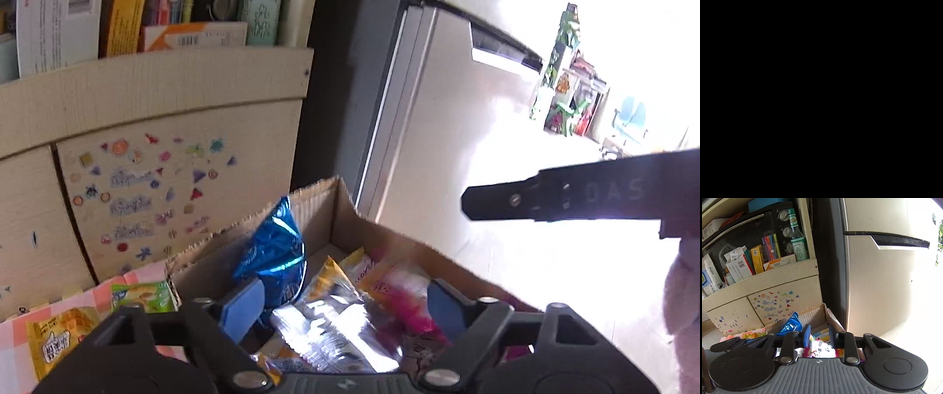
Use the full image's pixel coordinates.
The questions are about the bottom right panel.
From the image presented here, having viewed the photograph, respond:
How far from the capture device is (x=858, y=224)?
0.211m

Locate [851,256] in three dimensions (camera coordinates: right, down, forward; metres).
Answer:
(0.081, -0.113, 0.260)

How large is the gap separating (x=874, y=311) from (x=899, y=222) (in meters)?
0.352

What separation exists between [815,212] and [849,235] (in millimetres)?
294

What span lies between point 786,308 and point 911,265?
0.544 metres

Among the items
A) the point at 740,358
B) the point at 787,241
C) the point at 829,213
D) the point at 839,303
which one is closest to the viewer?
the point at 740,358

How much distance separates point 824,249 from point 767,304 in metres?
0.314

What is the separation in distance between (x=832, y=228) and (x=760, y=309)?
15.35 inches

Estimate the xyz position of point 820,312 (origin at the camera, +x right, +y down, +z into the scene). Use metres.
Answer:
(0.005, 0.037, 0.345)

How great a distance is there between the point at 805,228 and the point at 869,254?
203 mm

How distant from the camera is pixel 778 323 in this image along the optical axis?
0.299 meters

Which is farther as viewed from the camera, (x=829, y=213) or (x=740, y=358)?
(x=829, y=213)

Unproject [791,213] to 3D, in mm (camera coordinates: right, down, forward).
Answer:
(-88, -283, 275)

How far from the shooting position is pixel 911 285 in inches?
15.67

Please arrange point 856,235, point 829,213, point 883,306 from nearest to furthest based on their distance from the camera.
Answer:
point 856,235
point 829,213
point 883,306

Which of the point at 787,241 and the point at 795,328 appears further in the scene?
the point at 787,241

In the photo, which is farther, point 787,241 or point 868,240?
point 787,241

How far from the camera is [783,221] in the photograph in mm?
309

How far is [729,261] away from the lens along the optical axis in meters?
0.255

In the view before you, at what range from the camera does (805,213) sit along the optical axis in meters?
0.259

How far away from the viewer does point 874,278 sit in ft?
1.028

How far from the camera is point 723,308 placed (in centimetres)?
32.6

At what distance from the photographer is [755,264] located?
318mm
